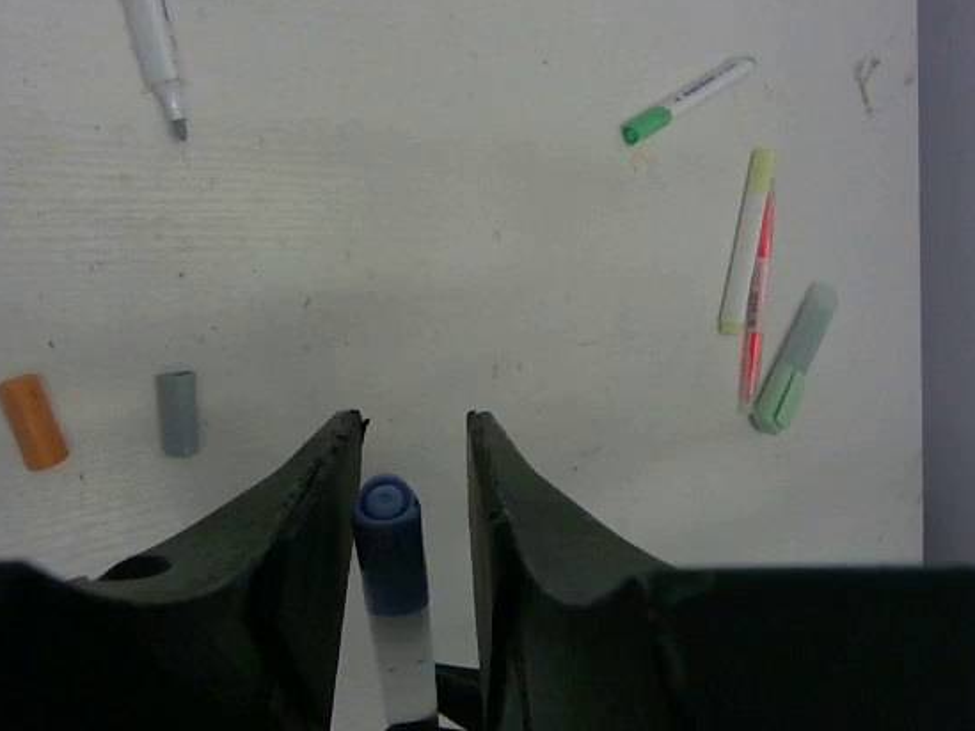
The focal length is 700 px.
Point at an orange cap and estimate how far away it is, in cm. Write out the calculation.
Location: (25, 403)
Opposite edges: (15, 379), (50, 466)
Apparent span = sqrt((50 - 15)^2 + (466 - 379)^2) = 94 px
Real span: about 3.1 cm
Depth = focal length * real span / apparent span = 700 * 3.1 / 94 = 23.1 cm
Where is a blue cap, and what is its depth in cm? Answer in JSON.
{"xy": [388, 510], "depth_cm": 13.3}
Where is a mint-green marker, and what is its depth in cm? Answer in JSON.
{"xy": [700, 91], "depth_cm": 40.8}
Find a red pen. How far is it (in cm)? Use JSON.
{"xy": [755, 314], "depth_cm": 44.9}
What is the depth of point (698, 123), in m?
0.418
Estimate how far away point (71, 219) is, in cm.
23.4
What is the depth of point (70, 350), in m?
0.235
